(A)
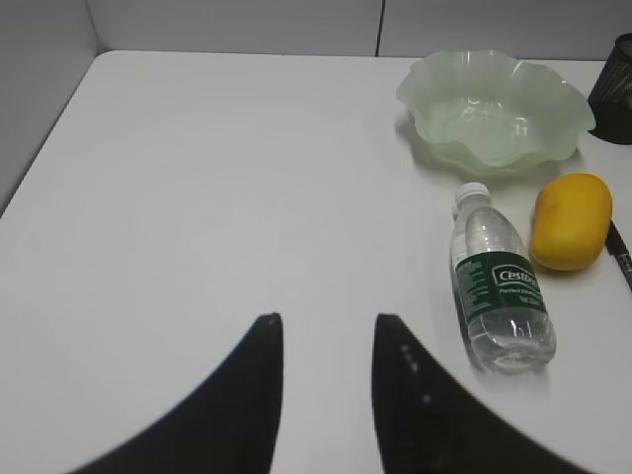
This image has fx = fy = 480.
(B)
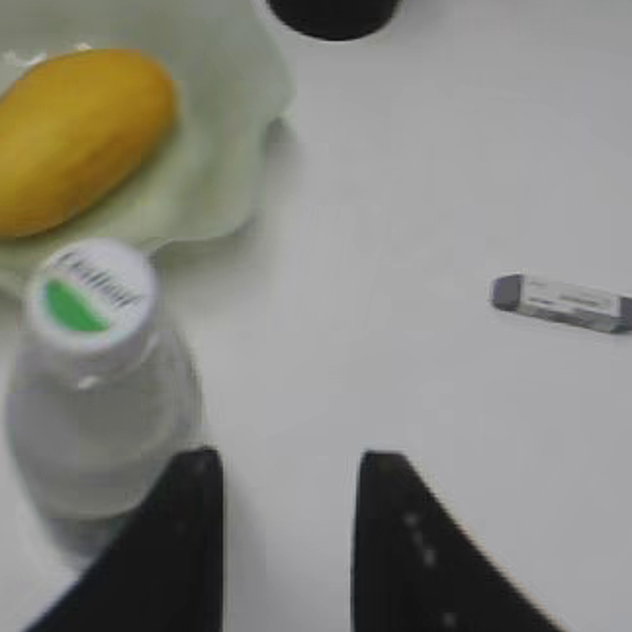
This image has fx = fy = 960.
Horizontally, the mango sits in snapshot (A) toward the right.
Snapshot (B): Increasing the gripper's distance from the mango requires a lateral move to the right.
